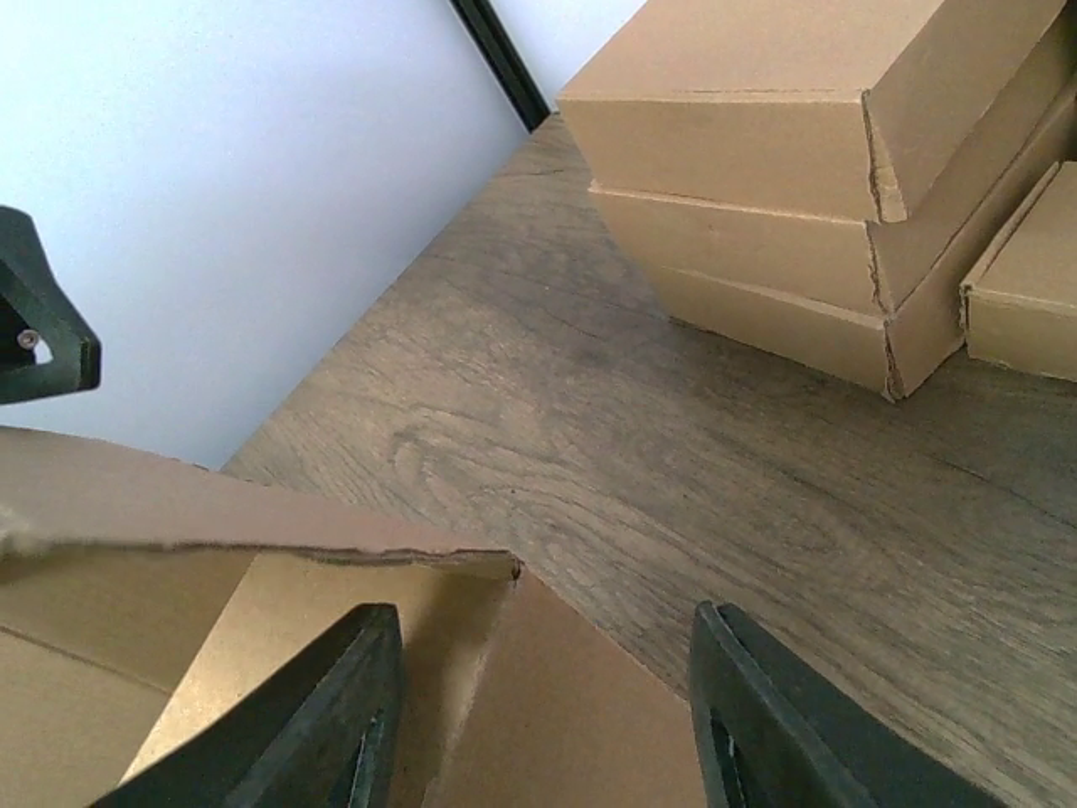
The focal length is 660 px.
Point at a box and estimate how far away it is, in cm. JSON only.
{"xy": [832, 108], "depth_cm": 24.9}
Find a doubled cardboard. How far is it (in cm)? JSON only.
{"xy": [887, 354], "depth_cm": 33.6}
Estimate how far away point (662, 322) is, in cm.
49.4
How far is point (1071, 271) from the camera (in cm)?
30.0
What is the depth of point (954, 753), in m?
0.262
